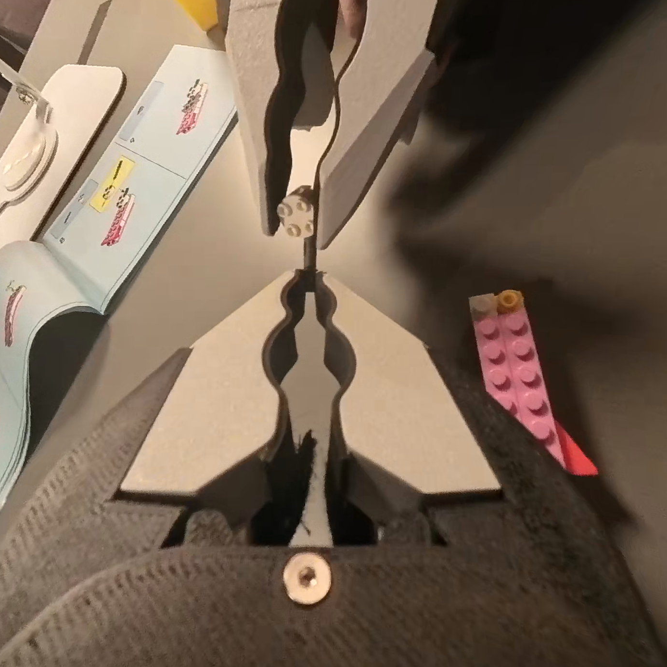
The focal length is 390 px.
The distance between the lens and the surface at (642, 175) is 13.6 cm.
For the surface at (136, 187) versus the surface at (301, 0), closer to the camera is the surface at (301, 0).
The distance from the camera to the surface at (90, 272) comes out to 25.7 cm.
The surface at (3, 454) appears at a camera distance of 24.7 cm.
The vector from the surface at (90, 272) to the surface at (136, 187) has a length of 6.8 cm.
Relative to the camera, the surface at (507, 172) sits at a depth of 15.7 cm.
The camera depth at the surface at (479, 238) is 15.4 cm.
